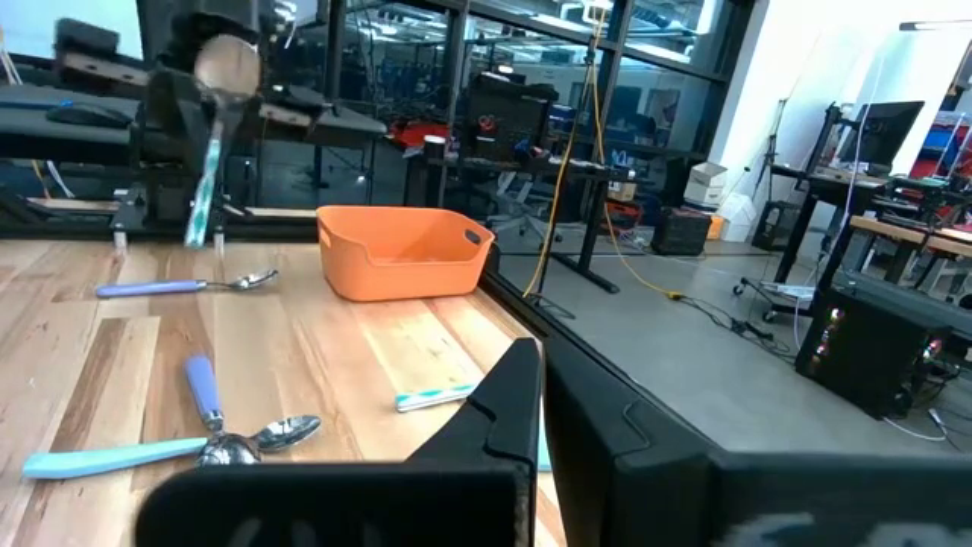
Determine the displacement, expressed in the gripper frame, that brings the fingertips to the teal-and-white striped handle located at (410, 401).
7.8 centimetres to the left, 17.7 centimetres down, 23.6 centimetres forward

